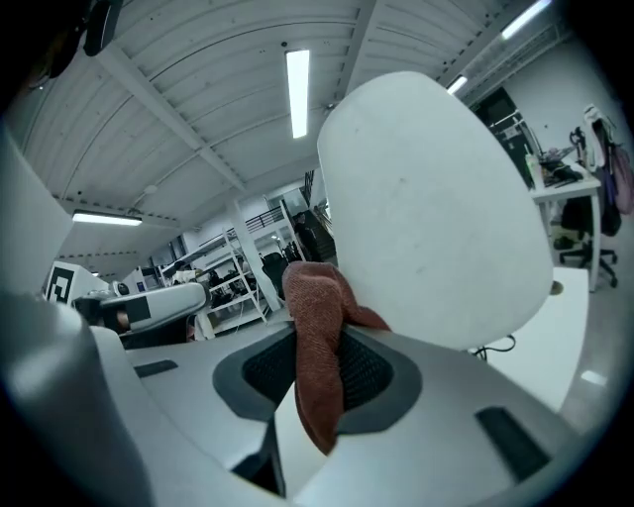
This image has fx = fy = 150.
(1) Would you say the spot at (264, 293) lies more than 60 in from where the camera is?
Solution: yes
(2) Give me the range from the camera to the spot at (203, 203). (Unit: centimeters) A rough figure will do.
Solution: ~282 cm
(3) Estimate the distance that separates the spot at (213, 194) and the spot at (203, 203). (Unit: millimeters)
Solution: ~395 mm
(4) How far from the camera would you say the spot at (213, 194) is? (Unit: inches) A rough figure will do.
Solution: ~107 in
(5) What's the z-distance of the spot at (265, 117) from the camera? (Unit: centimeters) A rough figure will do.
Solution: ~156 cm
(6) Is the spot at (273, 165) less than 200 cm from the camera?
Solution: no
